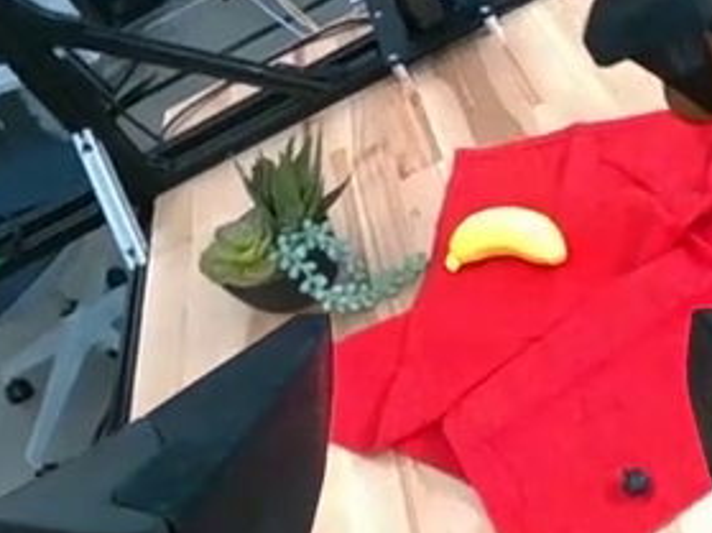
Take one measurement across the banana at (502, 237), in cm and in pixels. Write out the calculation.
True span: about 8.3 cm
Edge pixels: (451, 241), (560, 233)
Span in pixels = sqrt((560 - 451)^2 + (241 - 233)^2) = 109 px
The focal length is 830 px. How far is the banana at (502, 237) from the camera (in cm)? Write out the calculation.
Depth = focal length * true span / span in pixels = 830 * 8.3 / 109 = 63.2 cm
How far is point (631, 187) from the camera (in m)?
0.60
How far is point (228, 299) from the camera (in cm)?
72.0
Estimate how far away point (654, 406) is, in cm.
47.7
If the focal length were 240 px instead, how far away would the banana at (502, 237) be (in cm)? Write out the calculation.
Depth = focal length * true span / span in pixels = 240 * 8.3 / 109 = 18.3 cm
